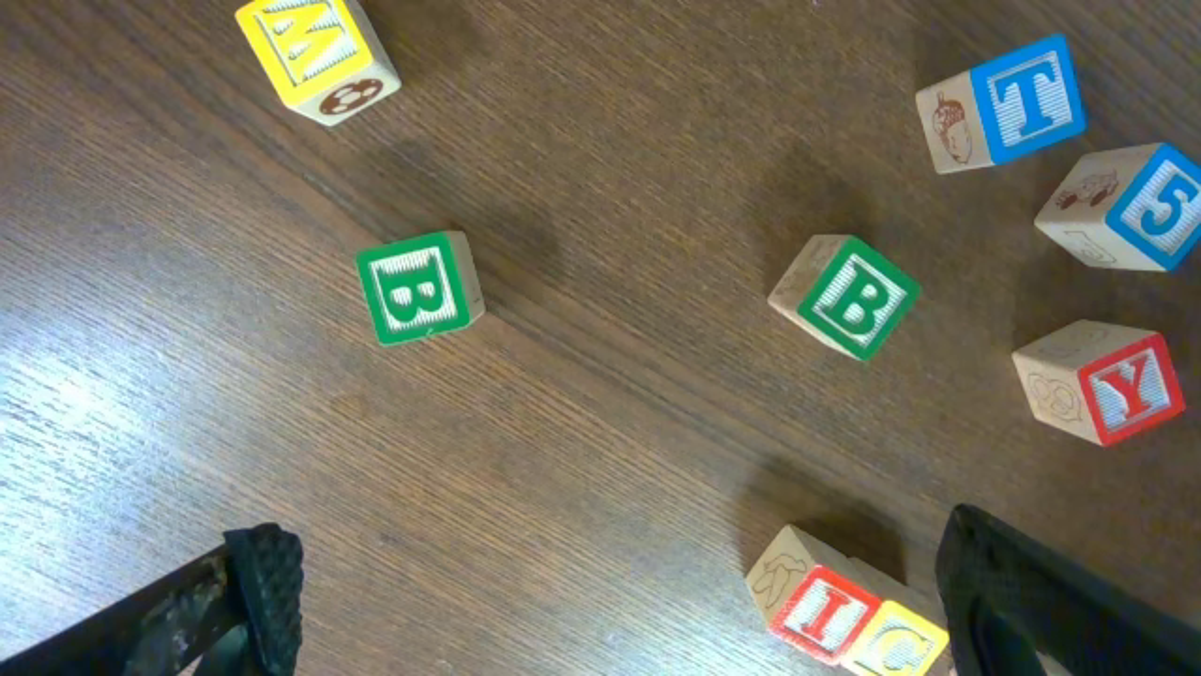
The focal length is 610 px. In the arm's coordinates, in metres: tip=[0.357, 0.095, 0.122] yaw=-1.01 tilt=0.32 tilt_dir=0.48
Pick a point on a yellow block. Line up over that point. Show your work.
Yellow block: at (903, 641)
Going straight down, the gripper lands at: (588, 382)
Gap right in the image ≈ 0.111 m
Gap up in the image ≈ -0.086 m
Image right, in the arm's axes = (cos(yaw), sin(yaw)) = (cos(-1.01), sin(-1.01)) = (0.532, -0.847)
Image up, in the arm's axes = (-sin(yaw), cos(yaw)) = (0.847, 0.532)
Move = gap right * image right + gap up * image up = 0.111 * (0.532, -0.847) + (-0.086) * (0.847, 0.532) = (-0.014, -0.140) m
Target = tip + move = (0.357, 0.095) + (-0.014, -0.140) = (0.343, -0.045) m
Length of the move = sqrt((-0.014)^2 + (-0.140)^2) = 0.141 m
Lined up before the move (within 0.02 m)? 0.141 >= 0.02, so no
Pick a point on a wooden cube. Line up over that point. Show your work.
Wooden cube: at (1094, 368)
Going straight down, the gripper lands at: (588, 382)
Gap right in the image ≈ 0.166 m
Gap up in the image ≈ 0.011 m
Image right, in the arm's axes = (cos(yaw), sin(yaw)) = (cos(-1.01), sin(-1.01)) = (0.532, -0.847)
Image up, in the arm's axes = (-sin(yaw), cos(yaw)) = (0.847, 0.532)
Move = gap right * image right + gap up * image up = 0.166 * (0.532, -0.847) + 0.011 * (0.847, 0.532) = (0.098, -0.135) m
Target = tip + move = (0.357, 0.095) + (0.098, -0.135) = (0.455, -0.040) m
Length of the move = sqrt(0.098^2 + (-0.135)^2) = 0.167 m
Lined up before the move (within 0.02 m)? 0.167 >= 0.02, so no
